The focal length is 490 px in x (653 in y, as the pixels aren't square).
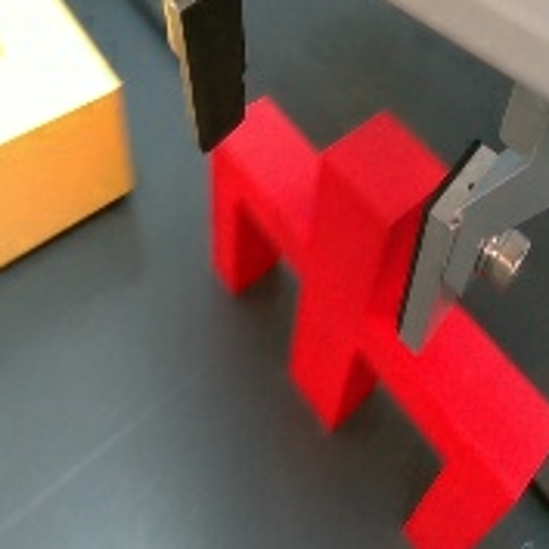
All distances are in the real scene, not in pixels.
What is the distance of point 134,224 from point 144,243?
1.2 cm

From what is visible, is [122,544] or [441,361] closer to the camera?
[441,361]

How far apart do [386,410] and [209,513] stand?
89 millimetres

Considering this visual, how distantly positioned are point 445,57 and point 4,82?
0.211m

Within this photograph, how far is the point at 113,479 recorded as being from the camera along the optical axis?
0.199 metres

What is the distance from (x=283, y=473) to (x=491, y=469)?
0.300ft

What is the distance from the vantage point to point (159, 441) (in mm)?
209

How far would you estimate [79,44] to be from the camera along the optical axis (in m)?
0.251

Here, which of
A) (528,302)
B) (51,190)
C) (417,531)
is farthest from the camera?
(51,190)

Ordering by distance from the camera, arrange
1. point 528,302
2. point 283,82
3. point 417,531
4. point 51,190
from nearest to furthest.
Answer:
point 417,531 → point 528,302 → point 51,190 → point 283,82

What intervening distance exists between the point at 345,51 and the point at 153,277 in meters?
0.139

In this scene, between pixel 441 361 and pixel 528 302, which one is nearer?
pixel 441 361

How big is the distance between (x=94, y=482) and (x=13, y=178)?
0.111 m

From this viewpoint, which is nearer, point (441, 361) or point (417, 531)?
point (441, 361)

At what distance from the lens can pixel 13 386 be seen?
0.216 m

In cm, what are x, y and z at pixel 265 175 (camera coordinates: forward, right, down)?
(19.7, -0.4, -3.0)

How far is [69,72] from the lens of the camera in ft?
0.786

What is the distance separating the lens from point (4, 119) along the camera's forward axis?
220 mm

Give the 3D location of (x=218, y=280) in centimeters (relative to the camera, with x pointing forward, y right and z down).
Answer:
(25.5, -2.9, 0.3)

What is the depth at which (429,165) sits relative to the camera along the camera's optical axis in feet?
0.512

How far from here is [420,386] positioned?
15.5cm

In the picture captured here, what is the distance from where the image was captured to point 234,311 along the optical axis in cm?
24.6

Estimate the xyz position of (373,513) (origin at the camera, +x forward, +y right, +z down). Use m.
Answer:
(0.201, 0.042, 0.076)
